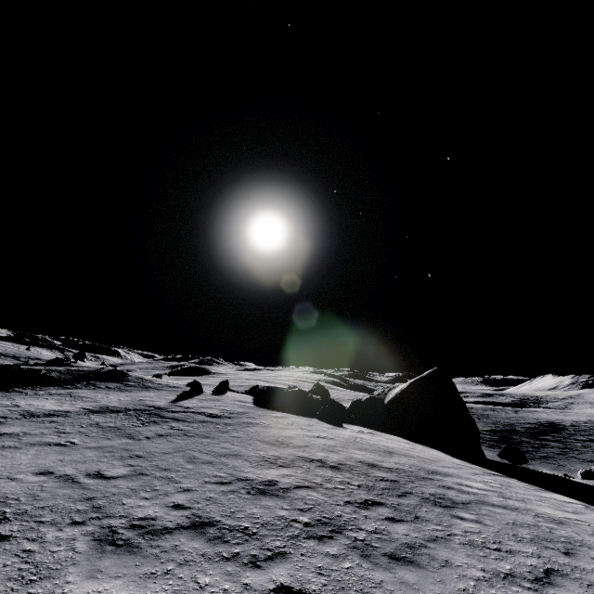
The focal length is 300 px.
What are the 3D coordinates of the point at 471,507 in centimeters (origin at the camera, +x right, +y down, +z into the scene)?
(550, 665, 939)

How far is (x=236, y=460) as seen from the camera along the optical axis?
12.1 metres

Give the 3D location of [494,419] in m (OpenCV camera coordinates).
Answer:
(37.69, 23.50, 56.75)

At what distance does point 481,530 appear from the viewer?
7.93 metres

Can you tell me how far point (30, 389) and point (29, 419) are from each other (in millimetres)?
13907

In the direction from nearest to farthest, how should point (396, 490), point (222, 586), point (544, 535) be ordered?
point (222, 586), point (544, 535), point (396, 490)

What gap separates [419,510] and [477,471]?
8.23m

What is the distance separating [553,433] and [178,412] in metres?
59.4

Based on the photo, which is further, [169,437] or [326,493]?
[169,437]

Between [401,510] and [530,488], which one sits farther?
[530,488]

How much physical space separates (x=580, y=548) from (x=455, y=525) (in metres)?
2.86

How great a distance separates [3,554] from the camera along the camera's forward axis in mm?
5695

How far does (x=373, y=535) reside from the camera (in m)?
7.22

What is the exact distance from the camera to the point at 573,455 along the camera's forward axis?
39906 mm

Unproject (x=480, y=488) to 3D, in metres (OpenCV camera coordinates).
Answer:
(7.09, 7.41, 11.48)

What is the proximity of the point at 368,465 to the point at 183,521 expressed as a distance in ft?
27.3

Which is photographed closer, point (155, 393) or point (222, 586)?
point (222, 586)

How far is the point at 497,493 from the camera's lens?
11156 mm

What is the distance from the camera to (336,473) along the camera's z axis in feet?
37.8

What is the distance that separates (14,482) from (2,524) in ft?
9.43

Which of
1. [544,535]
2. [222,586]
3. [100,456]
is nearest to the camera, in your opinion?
[222,586]

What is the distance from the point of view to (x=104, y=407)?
2133 centimetres

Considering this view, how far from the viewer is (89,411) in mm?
19875
